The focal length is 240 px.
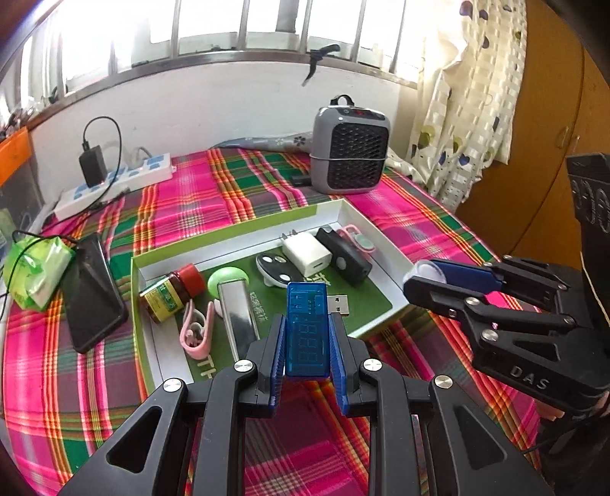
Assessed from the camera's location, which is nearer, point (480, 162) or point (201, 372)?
point (201, 372)

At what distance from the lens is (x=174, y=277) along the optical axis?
0.169 meters

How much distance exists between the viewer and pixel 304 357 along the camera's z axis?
0.107 metres

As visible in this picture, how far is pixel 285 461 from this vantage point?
114 millimetres

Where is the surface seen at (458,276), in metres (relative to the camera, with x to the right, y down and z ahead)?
(0.106, 0.012, 0.137)

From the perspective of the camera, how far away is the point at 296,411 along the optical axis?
14.1 centimetres

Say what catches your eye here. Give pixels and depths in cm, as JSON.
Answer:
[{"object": "USB meter", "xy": [306, 330], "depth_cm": 11.3}, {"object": "box", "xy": [244, 238], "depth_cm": 23.0}]

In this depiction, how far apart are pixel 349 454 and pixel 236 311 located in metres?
0.132

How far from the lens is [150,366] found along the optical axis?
0.420 feet

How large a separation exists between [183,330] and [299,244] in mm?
131

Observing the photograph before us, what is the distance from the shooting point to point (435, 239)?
0.295 m

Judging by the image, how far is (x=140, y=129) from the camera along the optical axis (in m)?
0.341

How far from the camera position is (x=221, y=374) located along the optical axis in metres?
0.072

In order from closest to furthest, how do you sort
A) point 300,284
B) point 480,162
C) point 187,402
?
point 187,402 → point 300,284 → point 480,162

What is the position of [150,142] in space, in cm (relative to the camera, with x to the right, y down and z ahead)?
(-32.2, -24.5, 36.8)

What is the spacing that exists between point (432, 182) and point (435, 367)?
0.616 meters

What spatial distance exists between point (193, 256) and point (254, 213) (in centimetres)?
10.4

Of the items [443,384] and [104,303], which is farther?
[104,303]
